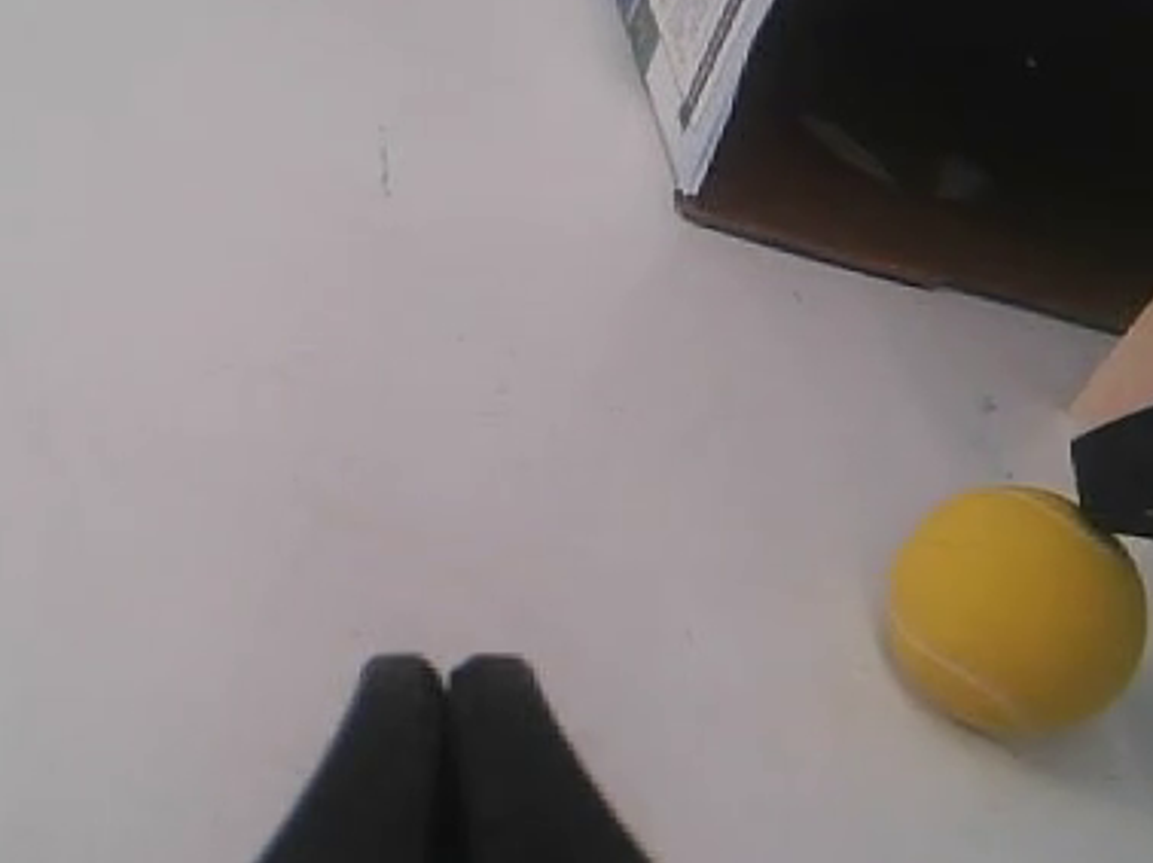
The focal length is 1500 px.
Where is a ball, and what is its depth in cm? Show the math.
Position in the image: (1014, 599)
Endpoints: (1015, 489), (1015, 733)
Size in pixels = 733 − 489 = 244 px
Actual size ≈ 5.7 cm
Distance = focal length × actual size ÷ size in pixels = 1500 × 5.7 ÷ 244 = 35.0 cm
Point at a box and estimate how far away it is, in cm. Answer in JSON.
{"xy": [980, 28], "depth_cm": 49.7}
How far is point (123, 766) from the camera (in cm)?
29.4
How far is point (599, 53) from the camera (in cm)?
62.5
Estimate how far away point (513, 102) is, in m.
0.567
